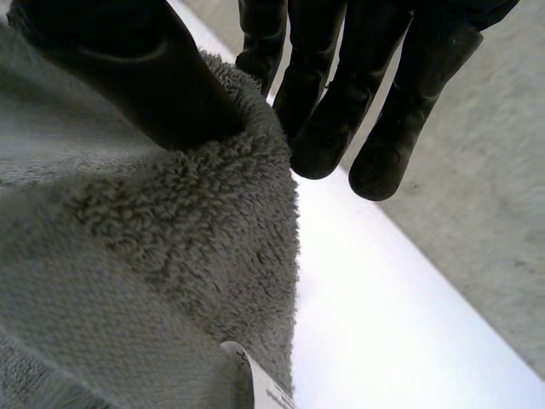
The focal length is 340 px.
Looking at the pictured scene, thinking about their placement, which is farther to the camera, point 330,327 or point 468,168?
point 468,168

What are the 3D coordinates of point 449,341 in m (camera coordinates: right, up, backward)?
(0.264, -0.205, -0.489)

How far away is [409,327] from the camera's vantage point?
465mm

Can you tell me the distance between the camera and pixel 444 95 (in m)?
0.56

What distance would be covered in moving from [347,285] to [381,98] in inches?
14.08

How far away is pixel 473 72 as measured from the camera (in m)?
0.53

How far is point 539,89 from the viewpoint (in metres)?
0.49

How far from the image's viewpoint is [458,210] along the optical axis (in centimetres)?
57.7

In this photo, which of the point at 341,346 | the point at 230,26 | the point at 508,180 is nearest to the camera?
the point at 341,346

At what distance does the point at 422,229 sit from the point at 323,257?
0.25 metres

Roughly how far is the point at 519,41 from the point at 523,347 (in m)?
0.49

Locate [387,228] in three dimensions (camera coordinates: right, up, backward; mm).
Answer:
(217, -50, -619)

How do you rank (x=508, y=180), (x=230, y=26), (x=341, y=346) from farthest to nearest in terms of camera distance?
(x=230, y=26) > (x=508, y=180) > (x=341, y=346)

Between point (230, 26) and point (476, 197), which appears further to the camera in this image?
point (230, 26)

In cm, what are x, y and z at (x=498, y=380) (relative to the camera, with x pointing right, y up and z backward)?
(33.4, -26.0, -48.4)

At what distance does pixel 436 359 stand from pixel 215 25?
0.82 metres

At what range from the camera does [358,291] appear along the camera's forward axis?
468 mm

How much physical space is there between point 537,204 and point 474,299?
192mm

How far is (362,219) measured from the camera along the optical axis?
1.967ft

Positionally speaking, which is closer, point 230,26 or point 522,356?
point 522,356

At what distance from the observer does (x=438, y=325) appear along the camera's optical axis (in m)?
0.50

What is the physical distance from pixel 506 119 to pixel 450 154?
0.304 ft

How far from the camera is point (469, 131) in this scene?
21.50 inches
